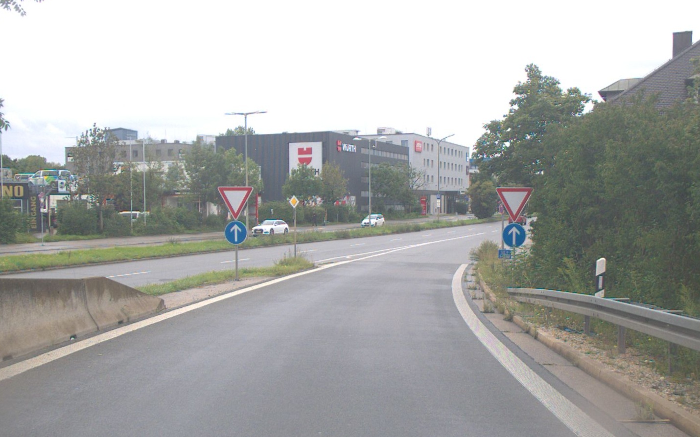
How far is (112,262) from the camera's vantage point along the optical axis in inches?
1426

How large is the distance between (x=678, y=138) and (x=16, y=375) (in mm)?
11161

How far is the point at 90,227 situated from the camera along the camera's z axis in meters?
62.5

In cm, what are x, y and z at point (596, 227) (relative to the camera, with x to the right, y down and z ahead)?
(626, 21, 2014)

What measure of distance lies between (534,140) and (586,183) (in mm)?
7094

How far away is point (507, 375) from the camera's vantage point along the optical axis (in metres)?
9.19

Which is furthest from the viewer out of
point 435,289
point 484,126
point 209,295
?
point 484,126

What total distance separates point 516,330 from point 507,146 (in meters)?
12.5

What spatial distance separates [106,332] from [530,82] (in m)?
16.3

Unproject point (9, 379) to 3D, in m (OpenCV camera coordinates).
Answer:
(-3.57, 1.61, 8.19)

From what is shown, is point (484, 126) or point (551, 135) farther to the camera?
point (484, 126)

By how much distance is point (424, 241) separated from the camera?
5899 centimetres

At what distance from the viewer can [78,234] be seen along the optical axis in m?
62.0

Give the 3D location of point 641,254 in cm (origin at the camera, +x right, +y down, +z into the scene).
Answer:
(584, 70, 1588)

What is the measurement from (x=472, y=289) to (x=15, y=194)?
48590 millimetres

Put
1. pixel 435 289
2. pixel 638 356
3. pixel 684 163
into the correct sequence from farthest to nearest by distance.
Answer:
pixel 435 289 > pixel 684 163 > pixel 638 356

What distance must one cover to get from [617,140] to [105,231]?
53.9 metres

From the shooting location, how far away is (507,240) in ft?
82.3

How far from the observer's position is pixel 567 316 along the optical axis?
15.2 metres

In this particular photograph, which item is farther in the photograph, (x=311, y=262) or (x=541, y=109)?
(x=311, y=262)

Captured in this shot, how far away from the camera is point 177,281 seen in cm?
2543

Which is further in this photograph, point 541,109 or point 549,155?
point 541,109

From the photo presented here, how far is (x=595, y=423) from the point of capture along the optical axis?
6.89 m
